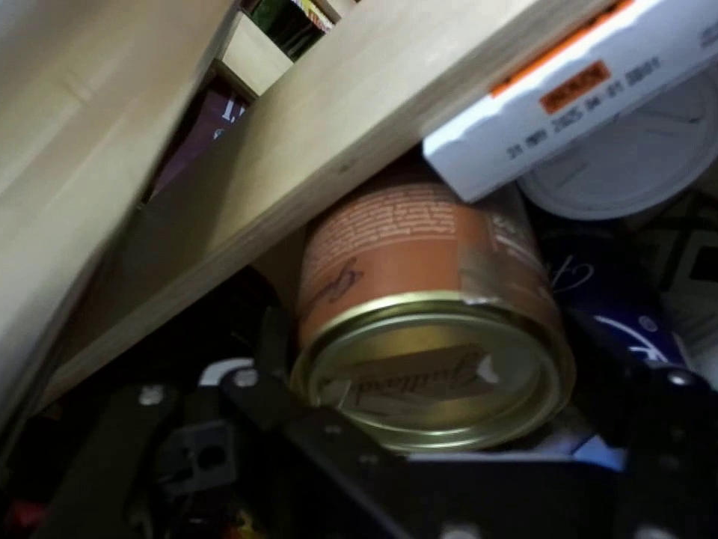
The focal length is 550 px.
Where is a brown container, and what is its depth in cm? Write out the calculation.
Position in the image: (389, 247)
Edge pixels: (297, 352), (547, 270)
Size in pixels = sqrt((547 - 297)**2 + (352 - 270)**2) = 263 px
True size ~ 6.9 cm
Depth = focal length * true size / size in pixels = 550 * 6.9 / 263 = 14.4 cm
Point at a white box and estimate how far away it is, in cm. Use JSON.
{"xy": [590, 89], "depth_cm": 12.5}
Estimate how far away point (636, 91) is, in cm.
12.4
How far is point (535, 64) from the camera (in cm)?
12.8
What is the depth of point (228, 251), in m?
0.182
